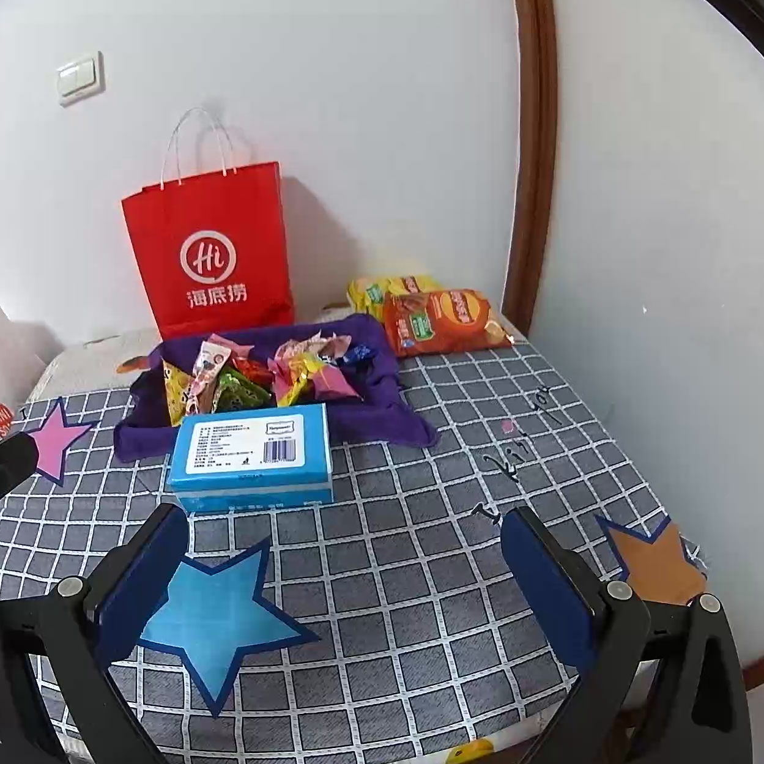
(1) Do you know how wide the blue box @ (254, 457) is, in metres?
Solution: Best guess: 0.099m.
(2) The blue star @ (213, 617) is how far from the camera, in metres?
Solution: Maybe 0.267m.
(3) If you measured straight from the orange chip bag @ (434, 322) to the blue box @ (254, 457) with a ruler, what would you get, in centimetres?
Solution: Just about 33.7cm.
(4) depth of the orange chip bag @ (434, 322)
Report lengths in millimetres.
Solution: About 536mm.
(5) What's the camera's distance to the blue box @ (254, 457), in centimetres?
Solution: Close to 33.8cm.
